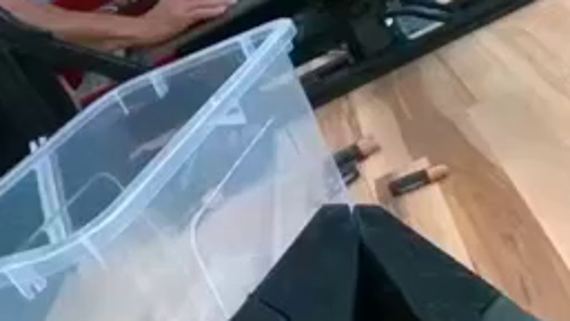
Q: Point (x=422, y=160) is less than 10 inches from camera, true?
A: nope
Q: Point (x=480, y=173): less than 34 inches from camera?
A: yep
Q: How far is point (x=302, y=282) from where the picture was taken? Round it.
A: about 3 inches
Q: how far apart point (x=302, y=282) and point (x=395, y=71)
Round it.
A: about 27 inches
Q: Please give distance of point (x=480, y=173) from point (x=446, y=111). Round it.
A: about 5 inches
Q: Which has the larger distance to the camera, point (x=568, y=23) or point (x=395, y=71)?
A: point (x=395, y=71)
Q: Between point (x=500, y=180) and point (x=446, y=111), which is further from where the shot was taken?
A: point (x=446, y=111)
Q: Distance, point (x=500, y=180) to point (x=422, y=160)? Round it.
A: about 3 inches
